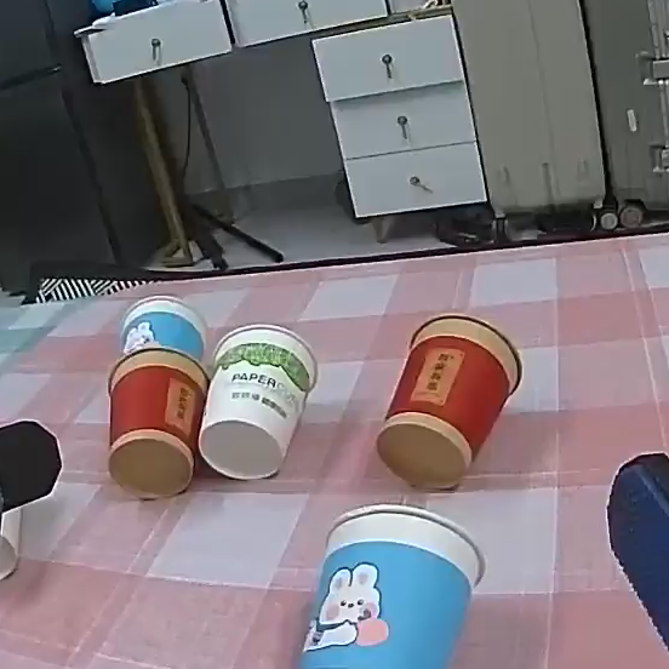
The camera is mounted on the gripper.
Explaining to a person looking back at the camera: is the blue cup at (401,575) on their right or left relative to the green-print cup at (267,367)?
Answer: left
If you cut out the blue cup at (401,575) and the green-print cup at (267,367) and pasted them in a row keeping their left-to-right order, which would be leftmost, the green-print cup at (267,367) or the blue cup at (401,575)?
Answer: the green-print cup
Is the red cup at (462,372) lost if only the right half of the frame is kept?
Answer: no
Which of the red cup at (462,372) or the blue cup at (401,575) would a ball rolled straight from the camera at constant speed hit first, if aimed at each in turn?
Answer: the blue cup
